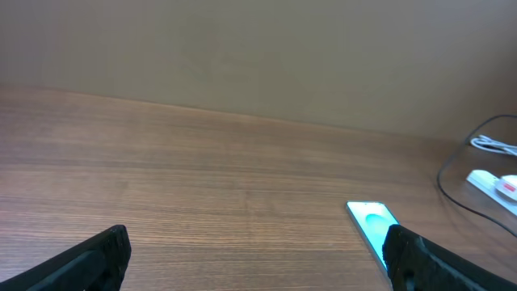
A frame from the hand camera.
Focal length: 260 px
Q1. How far are the fingers' ends from the phone? No need to be exact.
A1. 347 mm

